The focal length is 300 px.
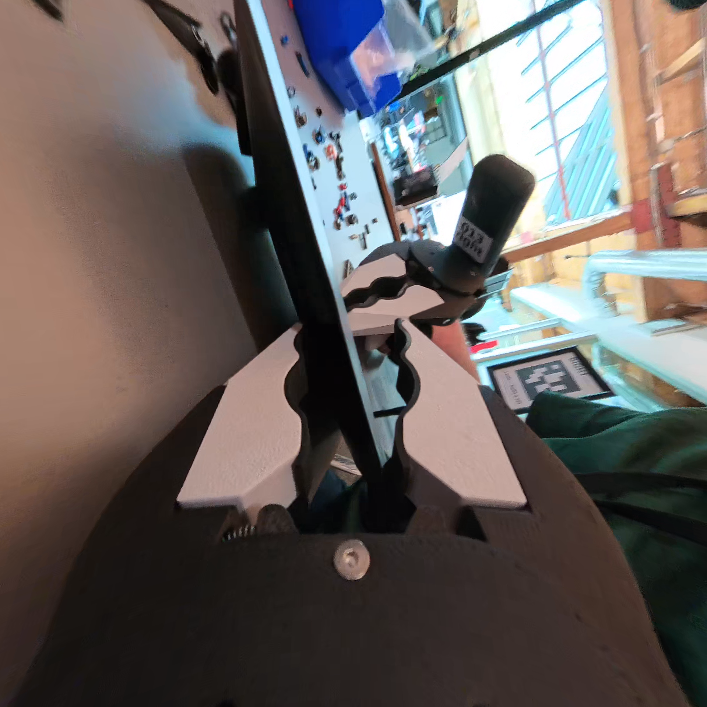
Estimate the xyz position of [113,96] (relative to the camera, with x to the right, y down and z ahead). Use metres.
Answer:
(-0.087, -0.093, 0.108)

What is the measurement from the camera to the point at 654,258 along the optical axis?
2.765 meters

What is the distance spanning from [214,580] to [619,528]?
29.2 cm

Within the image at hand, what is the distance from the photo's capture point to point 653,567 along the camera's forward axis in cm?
18.8

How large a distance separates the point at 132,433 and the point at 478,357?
459.8 centimetres

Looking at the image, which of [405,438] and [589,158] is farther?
[589,158]

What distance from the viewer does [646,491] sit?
0.768 feet

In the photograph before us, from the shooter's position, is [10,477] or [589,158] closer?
[10,477]

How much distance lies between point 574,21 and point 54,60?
641.0cm

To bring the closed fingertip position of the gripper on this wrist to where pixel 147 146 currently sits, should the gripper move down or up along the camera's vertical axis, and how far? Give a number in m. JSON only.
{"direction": "up", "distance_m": 0.066}

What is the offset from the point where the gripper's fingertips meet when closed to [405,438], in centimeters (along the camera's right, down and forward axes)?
(1.3, 3.7, -7.6)

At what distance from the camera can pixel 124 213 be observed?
0.101 m

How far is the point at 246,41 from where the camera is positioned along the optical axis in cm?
10.2

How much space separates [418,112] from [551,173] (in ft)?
7.605

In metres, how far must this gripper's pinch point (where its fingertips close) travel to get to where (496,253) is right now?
0.171

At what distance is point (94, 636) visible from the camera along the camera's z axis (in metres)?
0.044

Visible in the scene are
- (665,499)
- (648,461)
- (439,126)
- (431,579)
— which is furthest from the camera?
(439,126)

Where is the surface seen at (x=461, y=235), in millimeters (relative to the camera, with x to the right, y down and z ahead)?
(96, -105, 264)

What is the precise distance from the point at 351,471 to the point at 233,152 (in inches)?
12.71

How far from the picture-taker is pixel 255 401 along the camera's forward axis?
0.087 metres

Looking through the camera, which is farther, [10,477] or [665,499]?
[665,499]

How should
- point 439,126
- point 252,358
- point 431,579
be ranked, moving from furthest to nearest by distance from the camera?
1. point 439,126
2. point 252,358
3. point 431,579

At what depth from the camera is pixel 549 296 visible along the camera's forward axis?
494.0 cm

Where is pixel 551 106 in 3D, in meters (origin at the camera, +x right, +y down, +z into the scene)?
(2.896, -3.613, 4.341)

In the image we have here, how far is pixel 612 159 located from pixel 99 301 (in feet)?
18.270

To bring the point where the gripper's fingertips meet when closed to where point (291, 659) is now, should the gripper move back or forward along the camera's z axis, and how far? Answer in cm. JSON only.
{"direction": "back", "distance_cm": 11.2}

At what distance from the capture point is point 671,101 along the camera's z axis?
9.668ft
